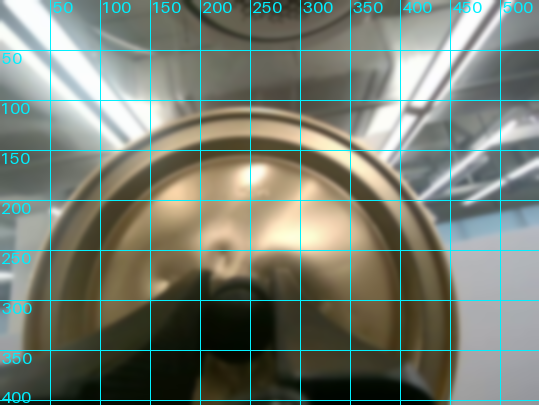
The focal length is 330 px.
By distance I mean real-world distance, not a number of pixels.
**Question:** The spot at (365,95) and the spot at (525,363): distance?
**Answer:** about 2.0 meters

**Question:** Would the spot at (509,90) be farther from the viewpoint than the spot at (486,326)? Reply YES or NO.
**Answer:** YES

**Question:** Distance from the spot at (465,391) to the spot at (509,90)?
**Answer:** about 2.7 meters

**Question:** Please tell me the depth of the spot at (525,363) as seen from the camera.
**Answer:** about 0.5 meters

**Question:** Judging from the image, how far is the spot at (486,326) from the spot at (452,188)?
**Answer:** about 5.0 meters

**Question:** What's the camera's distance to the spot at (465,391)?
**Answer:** about 0.5 meters

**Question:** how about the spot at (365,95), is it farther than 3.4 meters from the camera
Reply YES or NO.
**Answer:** NO

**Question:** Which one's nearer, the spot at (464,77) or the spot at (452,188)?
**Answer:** the spot at (464,77)

